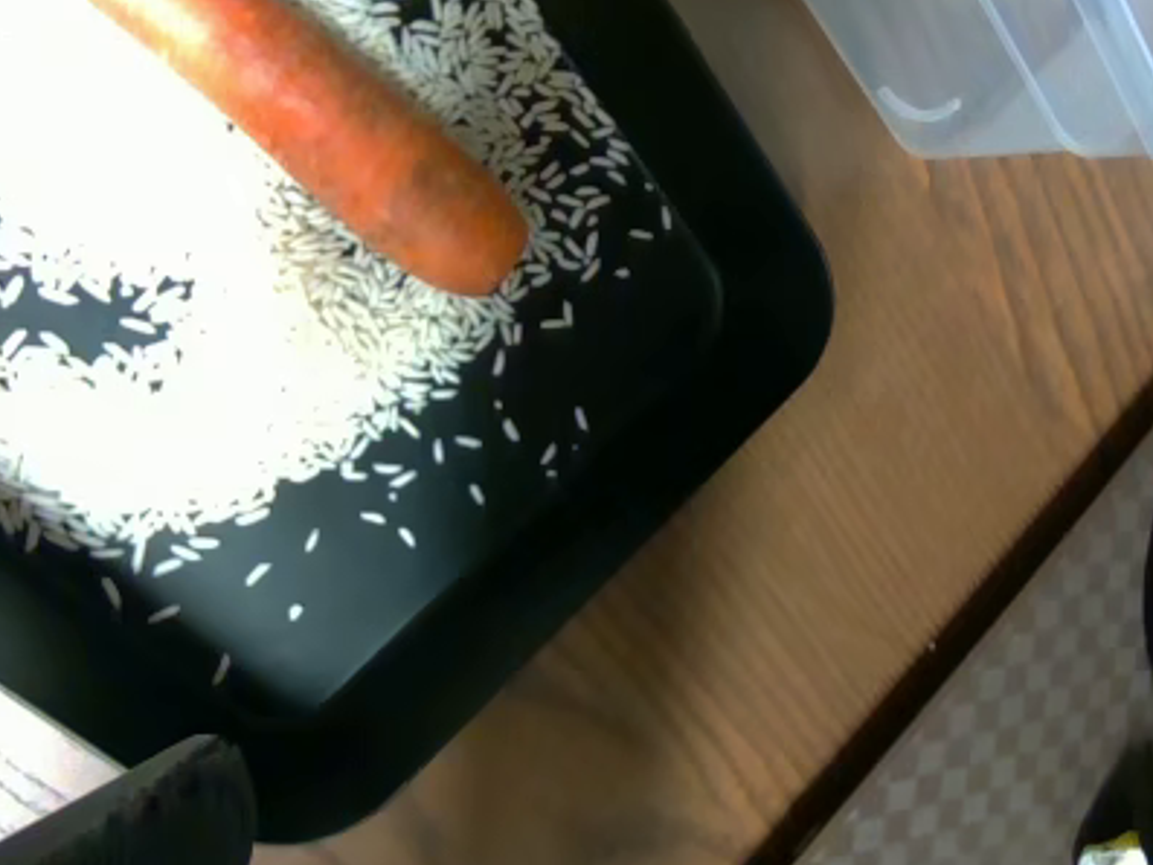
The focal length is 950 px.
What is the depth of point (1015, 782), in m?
0.355
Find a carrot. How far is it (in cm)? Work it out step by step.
Pixel: (347, 132)
Endpoints: (238, 124), (321, 27)
Span in the image = sqrt((321 - 238)^2 + (124 - 27)^2) = 128 px
True span: about 2.6 cm
Depth = focal length * true span / span in the image = 950 * 2.6 / 128 = 19.3 cm
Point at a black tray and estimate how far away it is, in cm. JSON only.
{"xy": [358, 683], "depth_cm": 23.4}
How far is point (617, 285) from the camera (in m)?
0.249
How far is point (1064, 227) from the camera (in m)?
0.326
